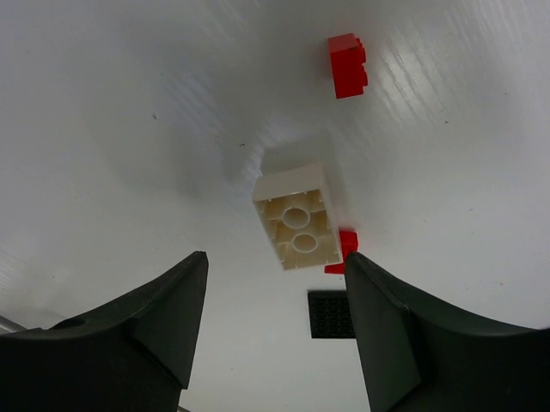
[INFO] axial distance tip to the larger red lego @ (348, 53) (millimetres): 29
[INFO] the white lego brick vs the smaller red lego @ (348, 236) nearest fingers: white lego brick
[INFO] TCP lateral offset to the larger red lego @ (348, 53) (millimetres; use signs: + is right): 25
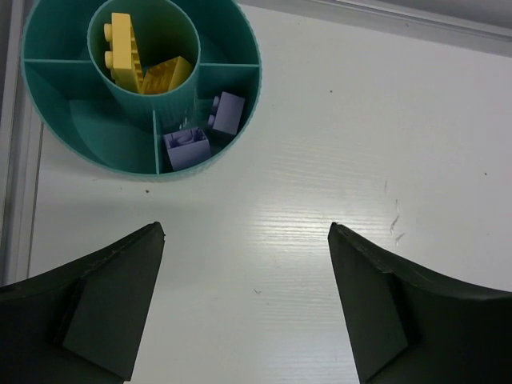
[INFO] axial distance tip to the yellow lego @ (122, 59) (millimetres): 85
[INFO] TCP lateral offset to the yellow lego @ (122, 59) (millimetres; use signs: + is right): -68
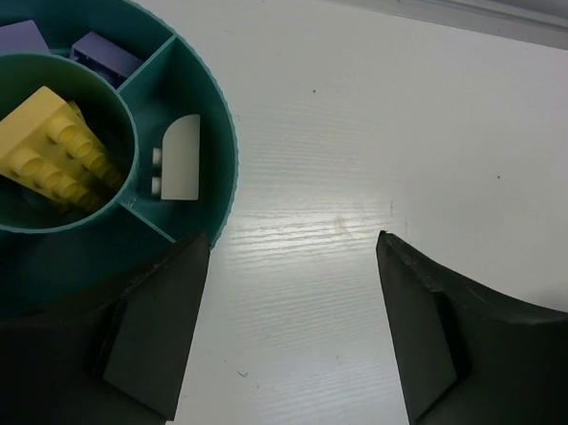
[INFO] axial distance tip to the yellow lego (millimetres): 19
[INFO] TCP lateral offset to the yellow lego (millimetres; positive means right): -88
